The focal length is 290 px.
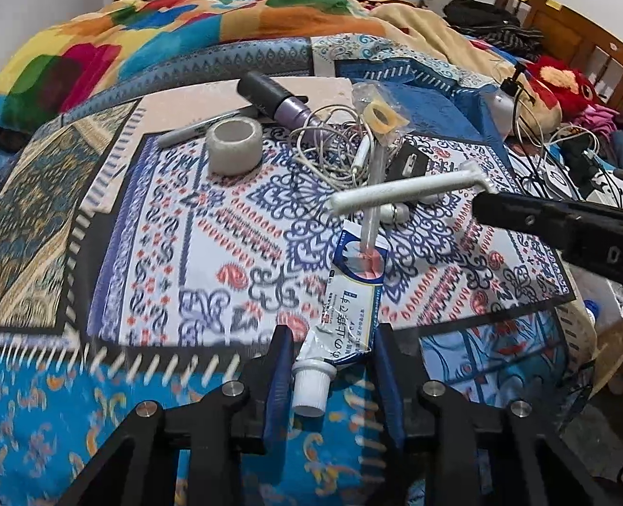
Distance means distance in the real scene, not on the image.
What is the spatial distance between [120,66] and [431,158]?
44.6cm

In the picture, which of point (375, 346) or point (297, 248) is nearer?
point (375, 346)

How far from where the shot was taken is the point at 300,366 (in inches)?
4.15

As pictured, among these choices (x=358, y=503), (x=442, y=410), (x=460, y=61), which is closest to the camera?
(x=442, y=410)

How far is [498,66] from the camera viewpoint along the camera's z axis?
0.427 meters

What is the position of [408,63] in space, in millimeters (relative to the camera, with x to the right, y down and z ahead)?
(122, -251, 312)

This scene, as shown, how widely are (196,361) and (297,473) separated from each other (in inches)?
2.60

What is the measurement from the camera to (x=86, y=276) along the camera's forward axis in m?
0.131

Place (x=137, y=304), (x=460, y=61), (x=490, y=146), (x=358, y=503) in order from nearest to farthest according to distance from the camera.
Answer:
(x=358, y=503) < (x=137, y=304) < (x=490, y=146) < (x=460, y=61)

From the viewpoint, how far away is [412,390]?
75mm

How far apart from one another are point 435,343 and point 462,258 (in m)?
0.060

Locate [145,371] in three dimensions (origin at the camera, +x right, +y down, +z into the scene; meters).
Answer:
(-0.078, 0.054, 0.112)

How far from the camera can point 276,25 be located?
0.300m

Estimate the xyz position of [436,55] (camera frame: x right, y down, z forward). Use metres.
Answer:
(0.197, -0.327, 0.368)

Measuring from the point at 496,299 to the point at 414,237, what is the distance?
64 mm

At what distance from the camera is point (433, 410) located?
6.6cm

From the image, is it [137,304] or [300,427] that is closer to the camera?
[300,427]

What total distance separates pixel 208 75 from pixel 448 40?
1.439 feet

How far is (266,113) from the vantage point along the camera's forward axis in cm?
19.3

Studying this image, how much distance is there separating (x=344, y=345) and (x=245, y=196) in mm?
106

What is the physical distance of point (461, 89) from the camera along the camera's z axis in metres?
0.349

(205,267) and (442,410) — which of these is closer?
(442,410)

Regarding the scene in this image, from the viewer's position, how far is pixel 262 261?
0.149 m
